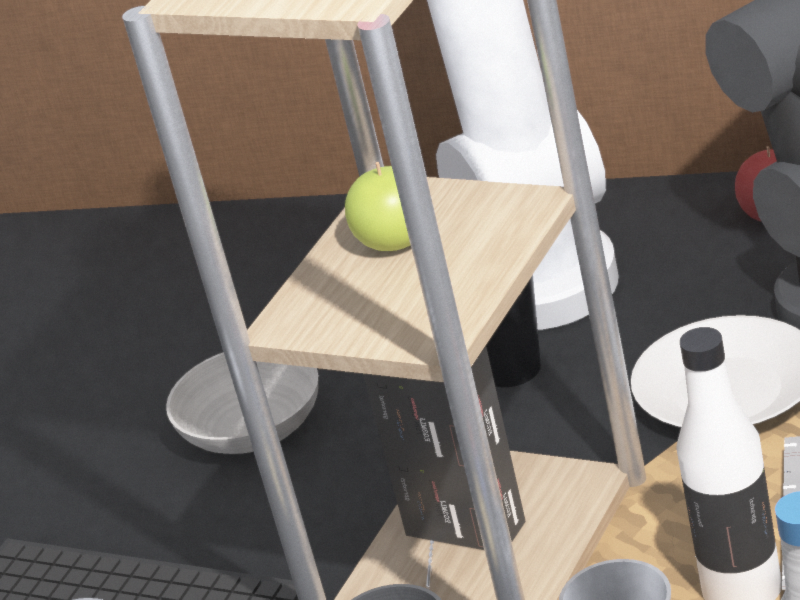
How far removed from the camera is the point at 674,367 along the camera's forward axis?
6.611ft

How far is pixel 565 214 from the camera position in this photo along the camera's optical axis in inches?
68.87

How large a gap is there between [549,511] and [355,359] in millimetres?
311

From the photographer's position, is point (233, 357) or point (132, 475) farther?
point (132, 475)

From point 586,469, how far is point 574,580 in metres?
0.23

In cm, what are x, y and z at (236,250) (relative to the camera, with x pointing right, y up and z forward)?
(-16.1, 4.9, 233.9)

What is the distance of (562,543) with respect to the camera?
1849 millimetres

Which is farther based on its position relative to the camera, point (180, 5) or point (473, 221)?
point (473, 221)

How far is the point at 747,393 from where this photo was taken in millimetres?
1973

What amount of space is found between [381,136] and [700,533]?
72.9 centimetres

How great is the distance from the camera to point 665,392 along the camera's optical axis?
1.99 metres

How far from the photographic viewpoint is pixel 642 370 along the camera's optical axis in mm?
2002

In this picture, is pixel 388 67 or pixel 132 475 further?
pixel 132 475

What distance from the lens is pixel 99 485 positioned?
206.2 centimetres

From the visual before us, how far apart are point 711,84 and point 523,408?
0.40m

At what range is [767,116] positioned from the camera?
1.94m

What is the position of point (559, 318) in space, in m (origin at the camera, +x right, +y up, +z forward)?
(0.142, -0.016, 2.107)

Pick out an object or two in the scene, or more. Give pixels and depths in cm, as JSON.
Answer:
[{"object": "plate", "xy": [749, 365], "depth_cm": 200.5}, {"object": "bowl", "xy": [218, 410], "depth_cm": 210.7}]
